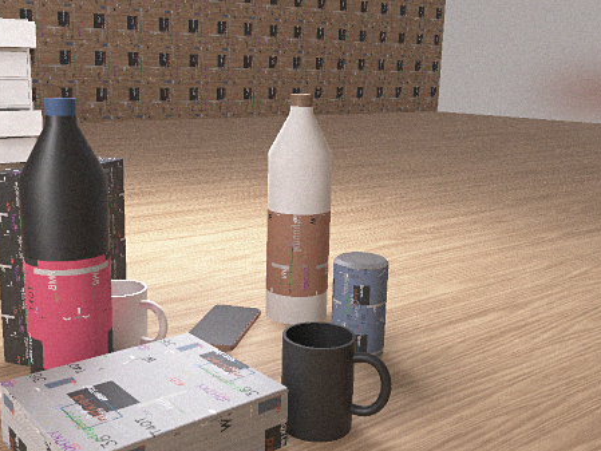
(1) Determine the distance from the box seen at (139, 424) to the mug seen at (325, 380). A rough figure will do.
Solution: 18 cm
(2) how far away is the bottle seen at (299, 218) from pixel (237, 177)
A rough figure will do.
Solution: 132 cm
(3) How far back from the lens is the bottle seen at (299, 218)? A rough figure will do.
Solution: 91 cm
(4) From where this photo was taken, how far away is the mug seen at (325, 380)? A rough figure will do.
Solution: 64 cm
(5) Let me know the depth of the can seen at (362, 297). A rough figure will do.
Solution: 81 cm
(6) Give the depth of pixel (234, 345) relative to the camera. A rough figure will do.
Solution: 85 cm
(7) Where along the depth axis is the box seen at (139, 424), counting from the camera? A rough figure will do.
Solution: 55 cm
